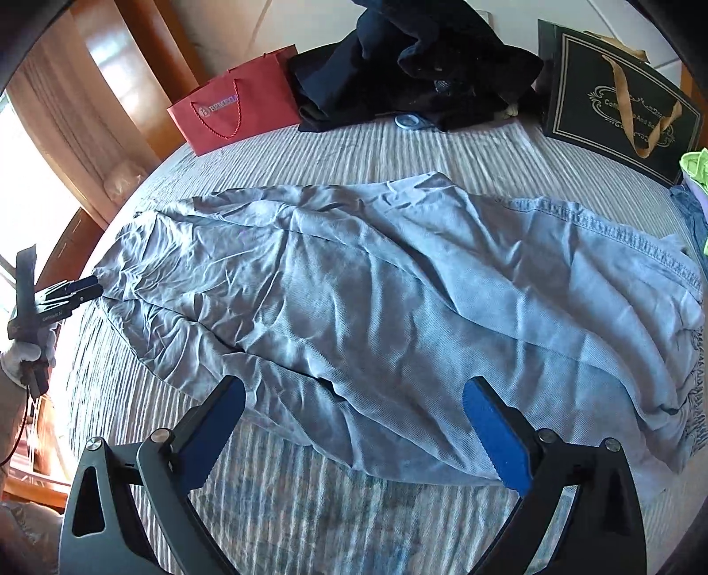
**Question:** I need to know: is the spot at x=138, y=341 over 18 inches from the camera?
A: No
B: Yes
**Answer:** A: No

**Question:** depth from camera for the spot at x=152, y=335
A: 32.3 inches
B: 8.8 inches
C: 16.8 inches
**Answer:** B: 8.8 inches

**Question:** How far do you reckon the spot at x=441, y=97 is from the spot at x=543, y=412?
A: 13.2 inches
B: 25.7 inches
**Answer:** A: 13.2 inches

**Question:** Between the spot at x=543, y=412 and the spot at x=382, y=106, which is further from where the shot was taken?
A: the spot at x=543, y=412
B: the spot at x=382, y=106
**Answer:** B: the spot at x=382, y=106

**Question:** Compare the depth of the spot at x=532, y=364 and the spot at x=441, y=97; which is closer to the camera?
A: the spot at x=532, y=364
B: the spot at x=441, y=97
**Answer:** A: the spot at x=532, y=364

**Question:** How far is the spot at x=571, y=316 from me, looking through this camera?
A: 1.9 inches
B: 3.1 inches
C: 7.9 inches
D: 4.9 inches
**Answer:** D: 4.9 inches

